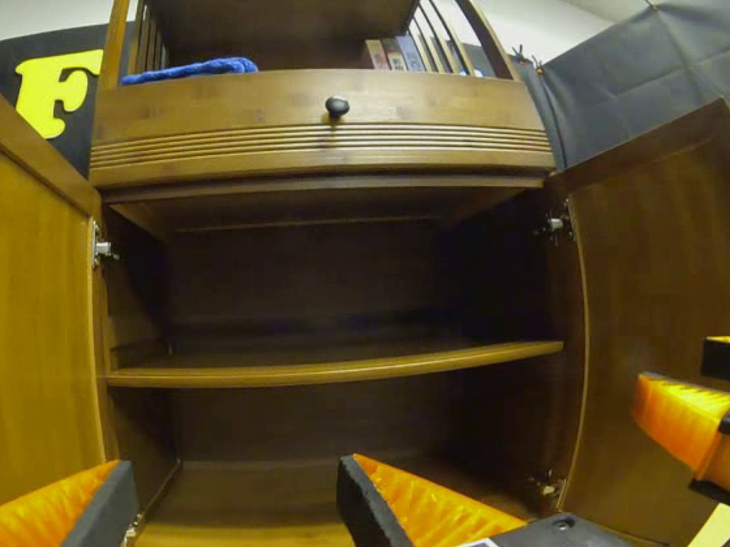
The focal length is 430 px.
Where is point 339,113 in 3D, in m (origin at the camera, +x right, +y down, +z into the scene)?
(-0.018, -0.195, 0.425)

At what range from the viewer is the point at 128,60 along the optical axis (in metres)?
0.495

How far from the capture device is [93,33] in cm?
81.4

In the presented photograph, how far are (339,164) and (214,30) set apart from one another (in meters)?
0.634

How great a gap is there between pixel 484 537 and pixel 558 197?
45.9 centimetres

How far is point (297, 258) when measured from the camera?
2.506 ft

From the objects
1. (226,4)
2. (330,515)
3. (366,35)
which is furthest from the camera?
(366,35)

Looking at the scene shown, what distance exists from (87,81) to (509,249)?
1.047m

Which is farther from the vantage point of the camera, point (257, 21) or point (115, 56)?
point (257, 21)

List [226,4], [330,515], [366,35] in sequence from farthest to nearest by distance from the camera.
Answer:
[366,35] > [226,4] > [330,515]

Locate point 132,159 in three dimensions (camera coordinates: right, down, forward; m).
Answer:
(-0.242, -0.143, 0.380)

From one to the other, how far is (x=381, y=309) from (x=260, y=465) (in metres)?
0.416

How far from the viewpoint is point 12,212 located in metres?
0.183

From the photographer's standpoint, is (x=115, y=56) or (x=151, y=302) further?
(x=151, y=302)

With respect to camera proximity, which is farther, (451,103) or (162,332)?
(162,332)

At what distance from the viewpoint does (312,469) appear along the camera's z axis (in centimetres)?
72.0

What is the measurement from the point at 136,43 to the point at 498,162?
602mm

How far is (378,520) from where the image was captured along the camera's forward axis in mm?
101

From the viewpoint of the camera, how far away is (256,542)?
428mm

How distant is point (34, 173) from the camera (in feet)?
0.688

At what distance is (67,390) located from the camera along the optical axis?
257 millimetres

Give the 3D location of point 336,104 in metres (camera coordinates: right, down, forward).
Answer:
(-0.020, -0.205, 0.419)

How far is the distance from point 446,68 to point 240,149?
1.786ft
